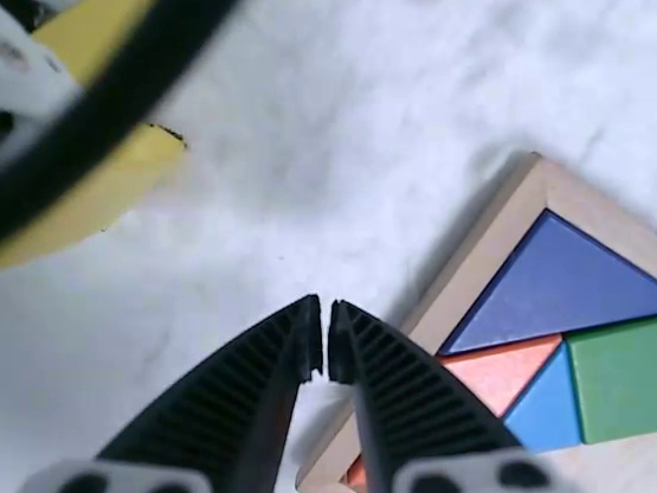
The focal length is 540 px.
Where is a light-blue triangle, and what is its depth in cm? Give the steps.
Pixel: (546, 408)
Endpoints: (516, 402), (574, 393)
Span in the image = √((574 − 516)² + (402 − 393)²) = 59 px
Actual span ≈ 1.6 cm
Depth = focal length × actual span ÷ span in the image = 540 × 1.6 ÷ 59 = 14.6 cm
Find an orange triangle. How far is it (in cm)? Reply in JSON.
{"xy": [503, 373], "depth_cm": 14.7}
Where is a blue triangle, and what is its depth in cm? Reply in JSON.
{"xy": [558, 283], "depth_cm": 13.9}
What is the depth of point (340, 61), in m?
0.137
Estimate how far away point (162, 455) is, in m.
0.083
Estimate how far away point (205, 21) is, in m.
0.136
